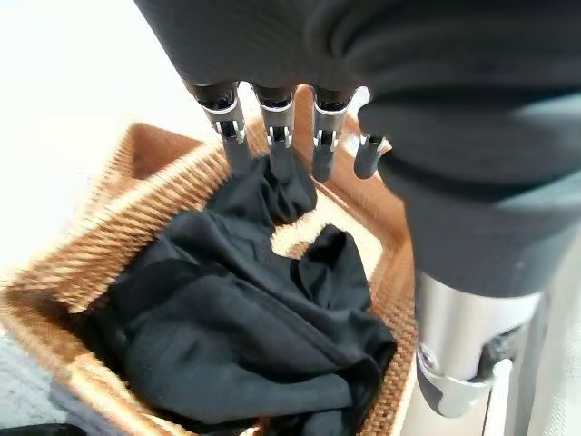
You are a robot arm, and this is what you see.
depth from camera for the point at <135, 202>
20.6 cm
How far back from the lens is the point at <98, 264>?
21.4 cm
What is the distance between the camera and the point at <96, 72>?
51.2 cm
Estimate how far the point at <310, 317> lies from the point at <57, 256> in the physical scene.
18.4 cm
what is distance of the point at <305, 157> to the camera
42.0 cm
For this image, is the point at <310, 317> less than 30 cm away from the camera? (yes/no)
yes
